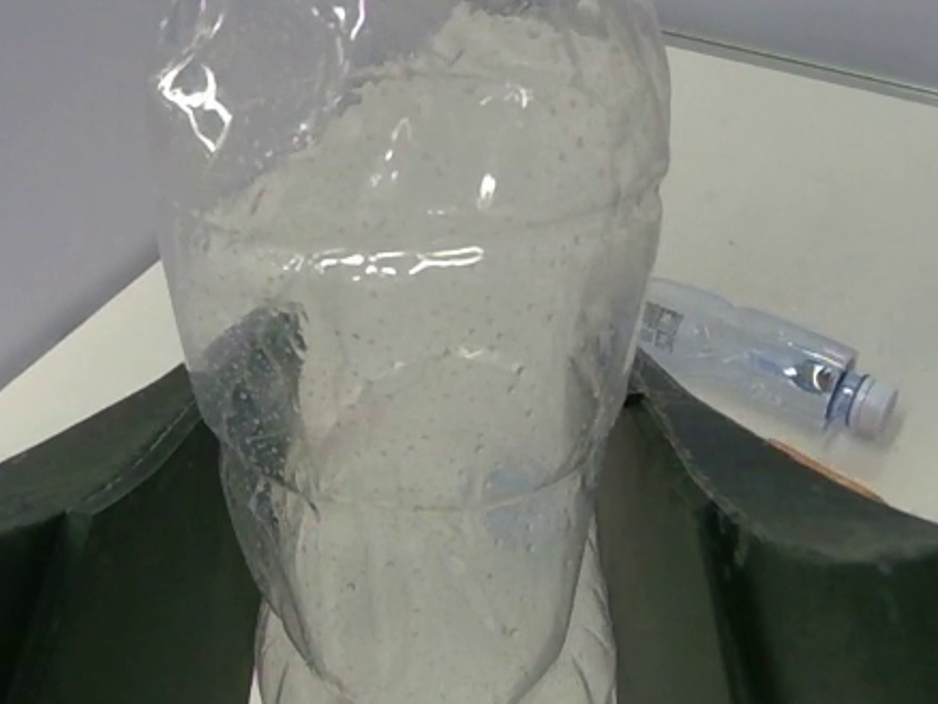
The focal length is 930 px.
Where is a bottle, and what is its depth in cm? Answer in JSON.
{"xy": [720, 345], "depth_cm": 57.8}
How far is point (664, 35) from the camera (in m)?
0.945
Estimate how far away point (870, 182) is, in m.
0.720
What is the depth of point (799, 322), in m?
0.634
